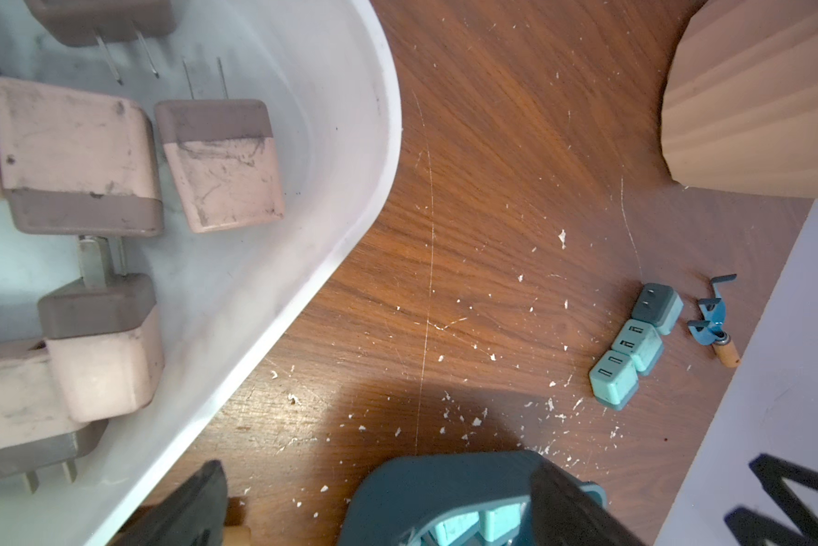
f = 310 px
Tell me whether the teal plug near (613,377) sits left of the fingers. Yes or no?
no

the white plastic tray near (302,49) less than 12cm from the end effector fingertips
Yes or no?
no

Does the TCP fall short of the teal plug near (613,377) after 26cm along its heading? Yes or no?
no

